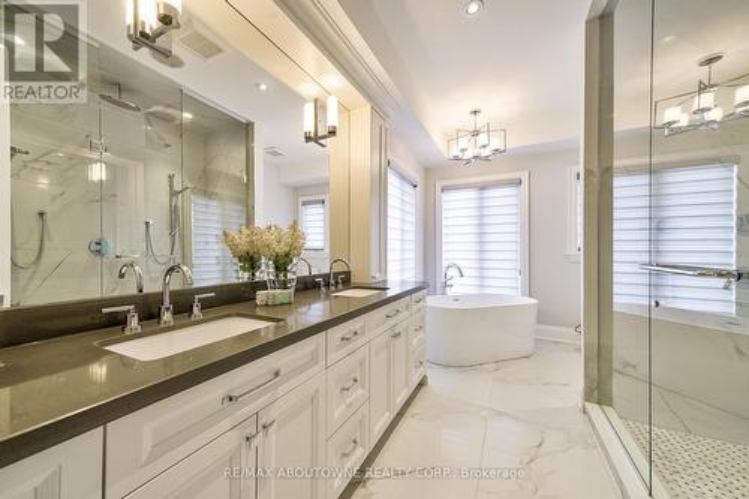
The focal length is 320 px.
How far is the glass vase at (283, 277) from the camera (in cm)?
181.1
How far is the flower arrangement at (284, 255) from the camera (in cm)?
180.2
